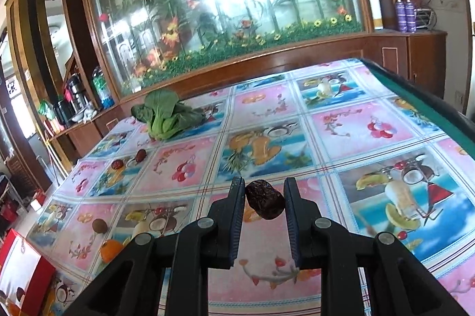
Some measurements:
[INFO] more distant: the leafy vegetable at (166, 117) or the dark wrinkled date at (265, 200): The leafy vegetable
[INFO] the dark wrinkled date at (265, 200) width: 1.7 cm
